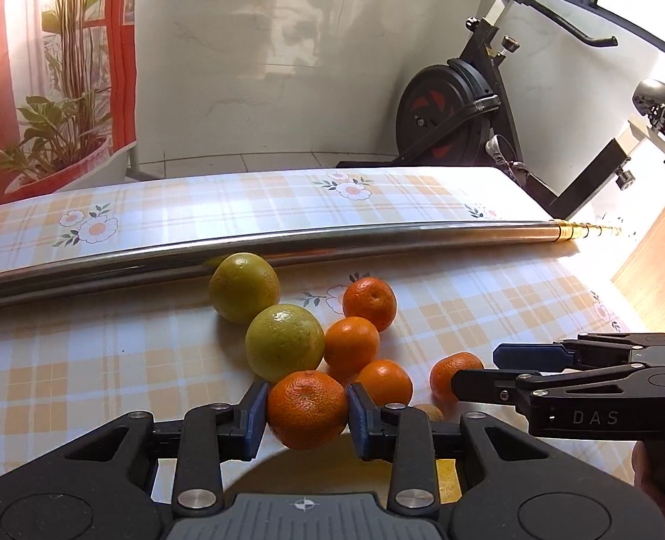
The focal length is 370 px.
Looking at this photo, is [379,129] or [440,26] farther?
[379,129]

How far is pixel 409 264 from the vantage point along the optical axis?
0.34 meters

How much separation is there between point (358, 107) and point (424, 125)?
0.33 m

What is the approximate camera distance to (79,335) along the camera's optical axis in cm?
20.9

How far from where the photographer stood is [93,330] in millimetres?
215

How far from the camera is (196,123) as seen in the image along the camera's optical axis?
47.93 inches

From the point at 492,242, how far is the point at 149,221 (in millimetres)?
350

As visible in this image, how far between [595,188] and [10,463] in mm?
1072

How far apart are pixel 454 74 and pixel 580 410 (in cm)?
123.2

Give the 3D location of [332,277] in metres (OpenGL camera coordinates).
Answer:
(0.000, -0.006, -0.303)

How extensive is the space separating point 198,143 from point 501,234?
121.1cm

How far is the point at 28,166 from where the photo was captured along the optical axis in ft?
2.09

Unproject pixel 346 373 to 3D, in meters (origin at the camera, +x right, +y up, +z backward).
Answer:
(0.009, -0.066, -0.231)

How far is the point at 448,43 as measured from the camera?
1.28 metres

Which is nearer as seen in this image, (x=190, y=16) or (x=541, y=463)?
(x=541, y=463)

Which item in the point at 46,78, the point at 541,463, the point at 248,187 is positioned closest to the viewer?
the point at 541,463

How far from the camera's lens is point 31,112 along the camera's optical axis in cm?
57.9

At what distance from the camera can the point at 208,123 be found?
4.065 feet

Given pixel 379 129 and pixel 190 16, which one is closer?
pixel 190 16

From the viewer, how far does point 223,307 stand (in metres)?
0.23

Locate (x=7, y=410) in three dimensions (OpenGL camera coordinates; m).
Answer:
(-0.207, -0.085, -0.154)

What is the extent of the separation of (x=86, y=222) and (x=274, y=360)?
0.780 ft

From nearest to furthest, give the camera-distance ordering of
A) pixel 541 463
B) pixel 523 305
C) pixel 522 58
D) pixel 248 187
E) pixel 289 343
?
1. pixel 541 463
2. pixel 289 343
3. pixel 523 305
4. pixel 248 187
5. pixel 522 58
